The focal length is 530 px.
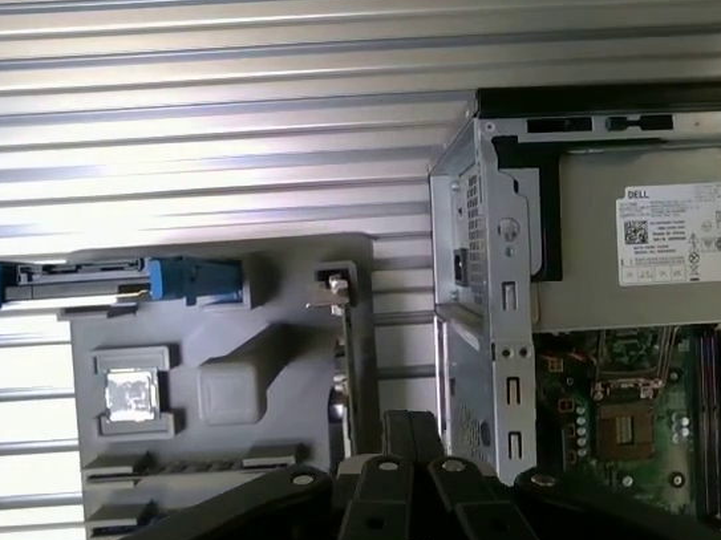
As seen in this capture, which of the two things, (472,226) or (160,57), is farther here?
(160,57)

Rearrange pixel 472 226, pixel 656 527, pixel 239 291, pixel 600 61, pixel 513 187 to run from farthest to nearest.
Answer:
pixel 600 61, pixel 239 291, pixel 472 226, pixel 513 187, pixel 656 527

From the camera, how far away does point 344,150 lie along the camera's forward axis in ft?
1.236

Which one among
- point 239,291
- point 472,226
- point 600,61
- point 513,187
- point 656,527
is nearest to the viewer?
point 656,527

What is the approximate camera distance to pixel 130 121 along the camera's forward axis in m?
0.379

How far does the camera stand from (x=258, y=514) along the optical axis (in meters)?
0.095

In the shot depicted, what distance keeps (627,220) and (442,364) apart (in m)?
0.182

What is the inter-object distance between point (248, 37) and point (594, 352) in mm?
332

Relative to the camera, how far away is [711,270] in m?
0.221

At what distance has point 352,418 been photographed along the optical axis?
0.302m

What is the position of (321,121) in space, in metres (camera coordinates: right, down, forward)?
(-0.027, -0.107, 0.376)

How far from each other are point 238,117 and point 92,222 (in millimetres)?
130

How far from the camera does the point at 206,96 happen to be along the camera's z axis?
0.378 meters

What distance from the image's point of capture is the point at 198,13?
376mm

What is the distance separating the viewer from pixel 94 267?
0.750ft

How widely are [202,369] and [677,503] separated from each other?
1.142 feet

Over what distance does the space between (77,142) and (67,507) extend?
10.51 inches

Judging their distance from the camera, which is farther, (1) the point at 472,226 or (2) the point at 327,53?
(2) the point at 327,53

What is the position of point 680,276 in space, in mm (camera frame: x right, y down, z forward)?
(138, 3, 221)

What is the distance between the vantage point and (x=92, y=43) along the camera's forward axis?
1.240ft

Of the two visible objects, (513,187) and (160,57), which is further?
(160,57)

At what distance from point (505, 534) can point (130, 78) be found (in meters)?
0.393

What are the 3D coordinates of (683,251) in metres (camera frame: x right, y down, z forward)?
(0.139, -0.008, 0.221)
